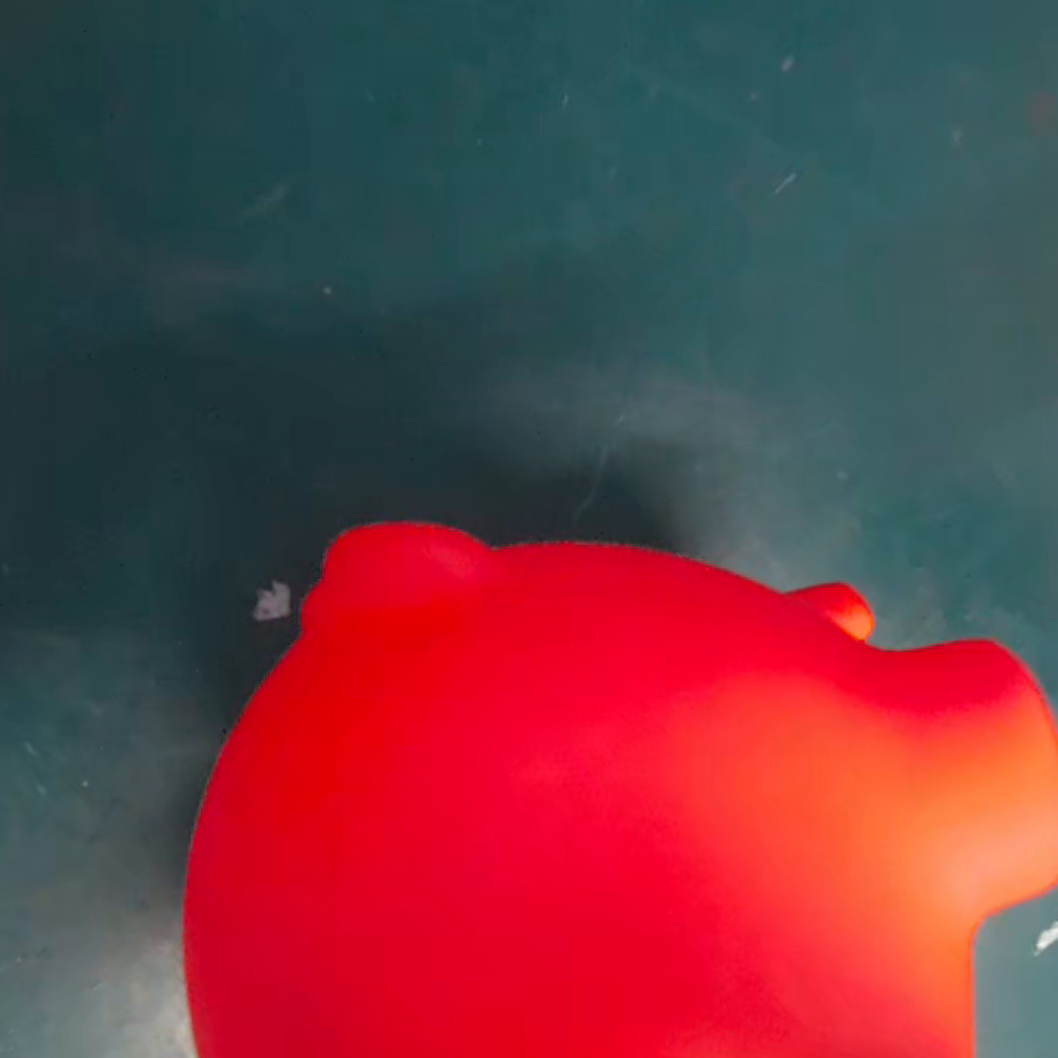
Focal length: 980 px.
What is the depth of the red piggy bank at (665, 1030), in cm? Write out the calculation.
Actual size ≈ 8.7 cm
Endpoints: (189, 991), (972, 1056)
Apparent size = sqrt((972 - 189)^2 + (1056 - 991)^2) = 786 px
Distance from the camera = focal length * actual size / apparent size = 980 * 8.7 / 786 = 10.8 cm
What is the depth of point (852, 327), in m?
0.186
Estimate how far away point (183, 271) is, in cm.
15.3
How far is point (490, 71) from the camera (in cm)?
15.9
